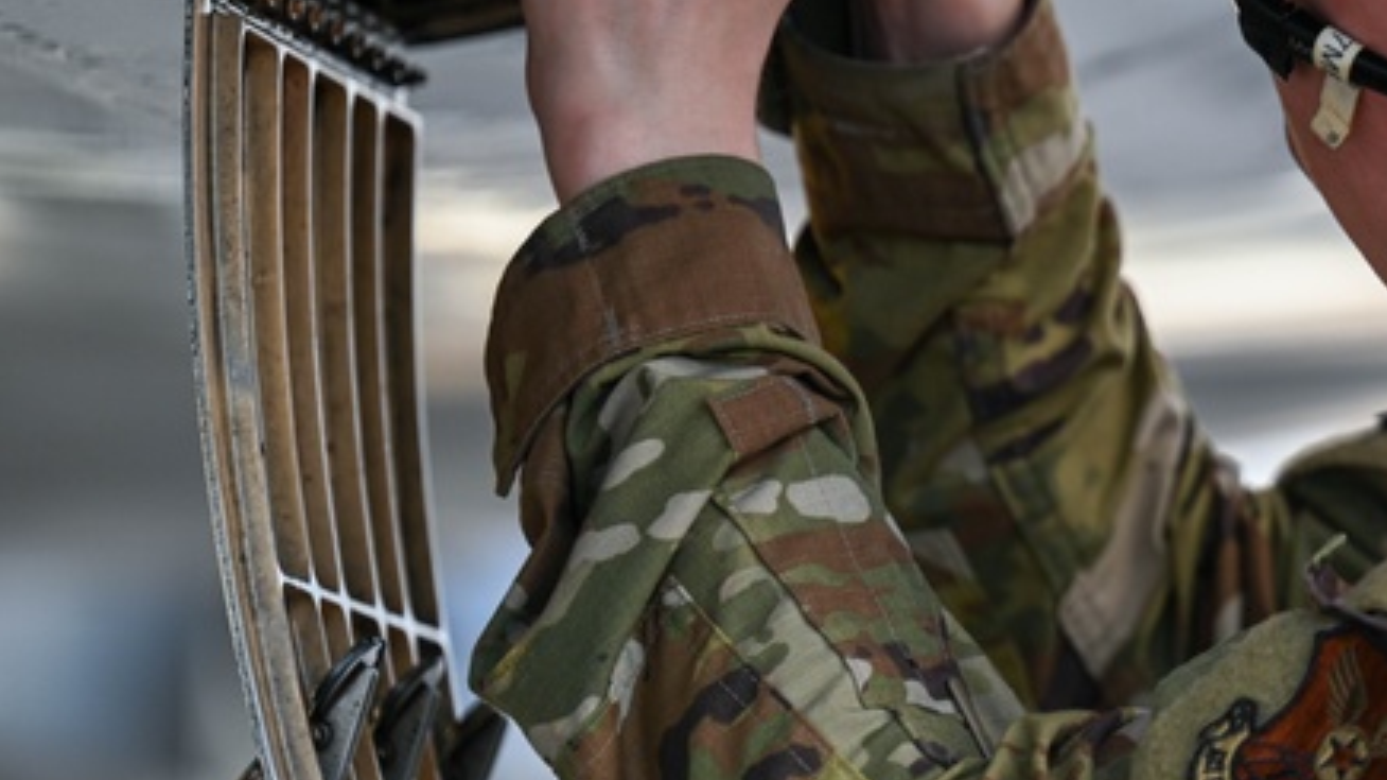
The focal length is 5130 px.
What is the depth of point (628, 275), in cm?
149.4
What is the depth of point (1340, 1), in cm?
144.1
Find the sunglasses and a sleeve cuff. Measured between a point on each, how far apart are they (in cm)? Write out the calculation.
Sunglasses: at (1340, 49), depth ≈ 143.7 cm
Sleeve cuff: at (637, 284), depth ≈ 149.2 cm
Difference across the image ≈ 21.4 cm
Depth difference = 149.2 − 143.7 = 5.5 cm
Total distance = √(difference across the image² + depth difference²) = √(21.4² + 5.5²) = 22.1 cm
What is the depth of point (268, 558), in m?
1.511
